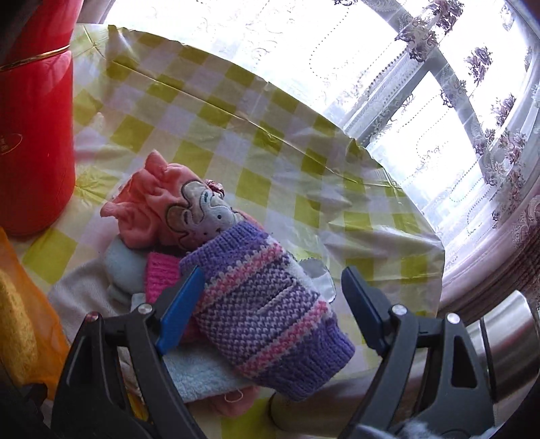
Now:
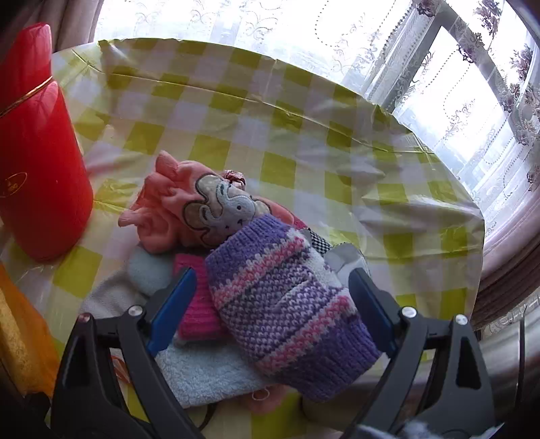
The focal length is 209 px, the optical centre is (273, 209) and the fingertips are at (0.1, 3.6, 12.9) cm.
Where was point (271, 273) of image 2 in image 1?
[253, 279]
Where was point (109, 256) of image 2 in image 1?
[84, 244]
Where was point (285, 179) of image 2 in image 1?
[259, 196]
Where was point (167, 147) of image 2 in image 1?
[152, 147]
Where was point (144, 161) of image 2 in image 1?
[128, 157]
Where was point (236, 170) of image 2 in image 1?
[216, 180]
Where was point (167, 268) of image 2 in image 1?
[142, 264]
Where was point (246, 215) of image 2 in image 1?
[225, 225]
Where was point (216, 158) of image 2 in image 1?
[197, 167]
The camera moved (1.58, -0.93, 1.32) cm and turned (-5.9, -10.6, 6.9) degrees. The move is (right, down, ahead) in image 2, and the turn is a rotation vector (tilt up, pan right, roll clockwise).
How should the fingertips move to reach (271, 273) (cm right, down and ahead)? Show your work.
In image 1: (253, 279)
Lens distortion: small
Without the rotation = (253, 279) rotated by (5.9, 10.6, -6.9) degrees = (299, 255)
Shift in x = 299 − 271 = 28 px
Pixels from centre = 299 − 273 = 26 px
Depth = (focal length × move right − pixels from centre × move ahead) / shift = (209 × 1.58 − 26 × 1.32) / 28 = (330.22 − 34.32) / 28 = 295.9 / 28 = 10.6 cm
Right of the camera ≈ -0.1 cm
Down from the camera ≈ 3.4 cm
Offset = (right, down, depth) − fingertips = (-0.1, 3.4, 10.6) − (0.1, 3.6, 12.9) = (-0.2, -0.2, -2.3) cm
Would closing now pinch that exact spot? yes
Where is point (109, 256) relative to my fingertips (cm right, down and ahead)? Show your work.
In image 1: (84, 244)
Lens distortion: too large to triangulate
Depth by eye ≈ 16.6 cm
Right of the camera ≈ -17.3 cm
Down from the camera ≈ 4.9 cm
Offset = (right, down, depth) − fingertips = (-17.3, 4.9, 16.6) − (0.1, 3.6, 12.9) = (-17.4, 1.3, 3.7) cm
Would closing now pinch that exact spot? no
